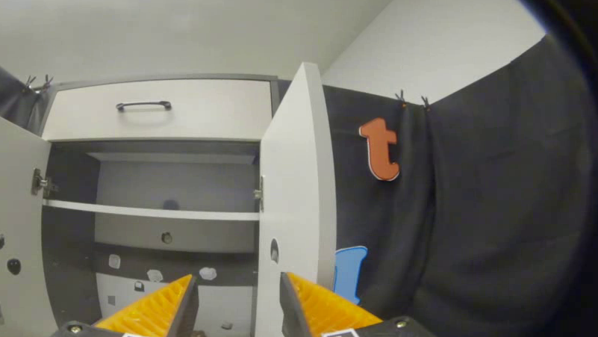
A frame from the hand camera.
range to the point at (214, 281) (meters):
0.602
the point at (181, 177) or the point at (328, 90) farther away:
point at (328, 90)
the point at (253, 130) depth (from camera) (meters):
0.438
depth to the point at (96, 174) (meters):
0.526
